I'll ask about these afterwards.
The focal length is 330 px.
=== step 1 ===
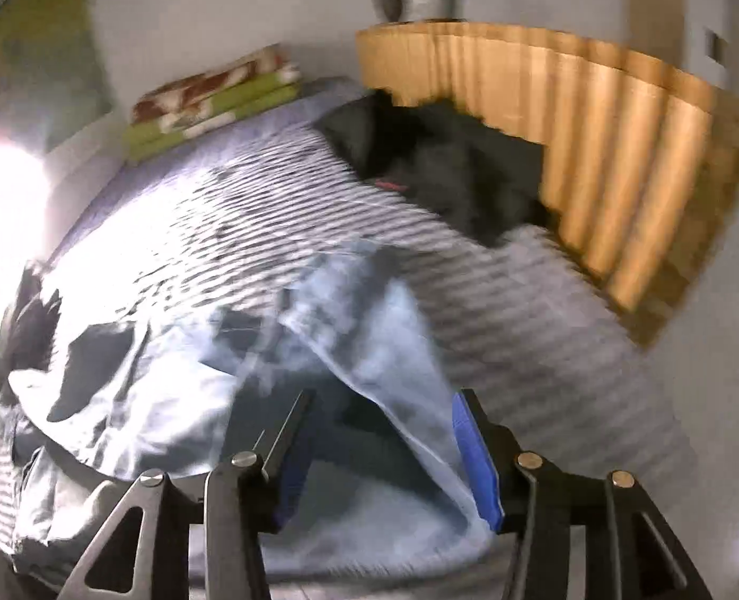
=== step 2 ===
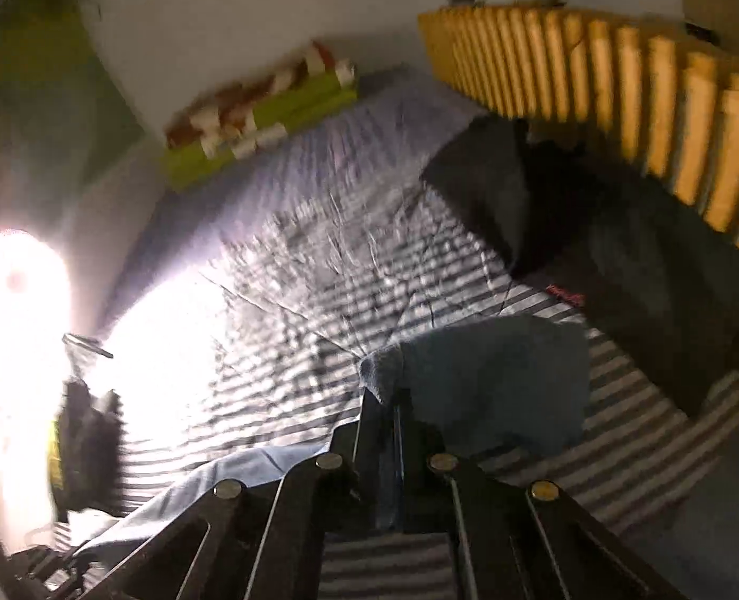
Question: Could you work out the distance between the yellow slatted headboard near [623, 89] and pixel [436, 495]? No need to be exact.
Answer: approximately 486 millimetres

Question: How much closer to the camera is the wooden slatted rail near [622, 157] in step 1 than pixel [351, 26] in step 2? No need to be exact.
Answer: 896 millimetres

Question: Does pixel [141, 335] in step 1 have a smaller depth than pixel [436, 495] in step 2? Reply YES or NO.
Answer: NO

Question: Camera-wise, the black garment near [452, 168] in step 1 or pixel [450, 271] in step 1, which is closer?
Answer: pixel [450, 271] in step 1

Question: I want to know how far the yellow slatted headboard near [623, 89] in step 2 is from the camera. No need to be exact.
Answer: approximately 267 millimetres

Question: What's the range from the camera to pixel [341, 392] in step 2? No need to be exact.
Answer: approximately 381 millimetres

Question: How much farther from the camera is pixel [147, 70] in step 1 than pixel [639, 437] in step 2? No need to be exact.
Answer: 960 millimetres

